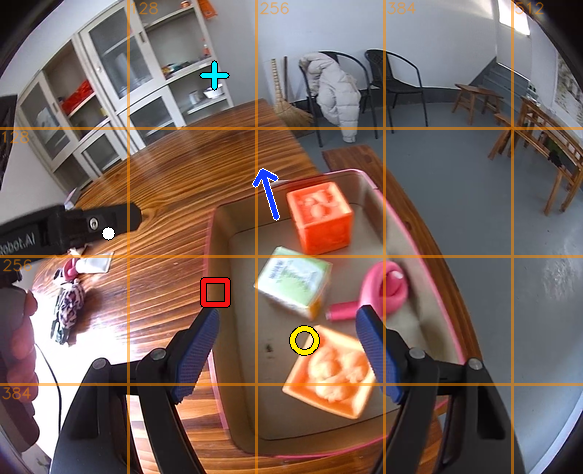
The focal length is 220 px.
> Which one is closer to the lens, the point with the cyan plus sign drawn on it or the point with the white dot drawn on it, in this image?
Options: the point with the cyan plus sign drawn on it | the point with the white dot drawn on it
the point with the white dot drawn on it
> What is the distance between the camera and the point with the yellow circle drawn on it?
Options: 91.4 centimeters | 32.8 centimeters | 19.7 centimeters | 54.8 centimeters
19.7 centimeters
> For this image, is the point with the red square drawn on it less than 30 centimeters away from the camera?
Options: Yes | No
Yes
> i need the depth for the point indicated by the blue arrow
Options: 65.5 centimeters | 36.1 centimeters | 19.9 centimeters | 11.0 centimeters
36.1 centimeters
